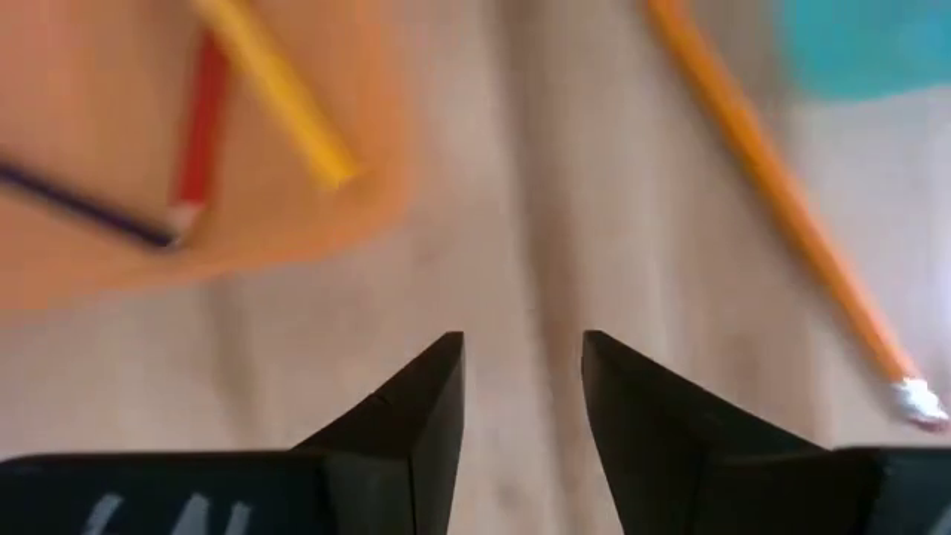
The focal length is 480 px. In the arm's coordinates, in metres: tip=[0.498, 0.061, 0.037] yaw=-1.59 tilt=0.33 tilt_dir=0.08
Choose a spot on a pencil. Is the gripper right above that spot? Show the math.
Pencil: pixel (242, 36)
Spot straight below the gripper: (523, 323)
Gap right in the image ≈ -0.081 m
Gap up in the image ≈ 0.083 m
Image right, in the arm's axes = (cos(yaw), sin(yaw)) = (cos(-1.59), sin(-1.59)) = (-0.019, -1.000)
Image up, in the arm's axes = (-sin(yaw), cos(yaw)) = (1.000, -0.019)
Move = gap right * image right + gap up * image up = -0.081 * (-0.019, -1.000) + 0.083 * (1.000, -0.019) = (0.085, 0.079) m
Target = tip + move = (0.498, 0.061) + (0.085, 0.079) = (0.583, 0.140) m
Length of the move = sqrt(0.085^2 + 0.079^2) = 0.116 m
Lined up (within 0.02 m)? 0.116 >= 0.02, so no
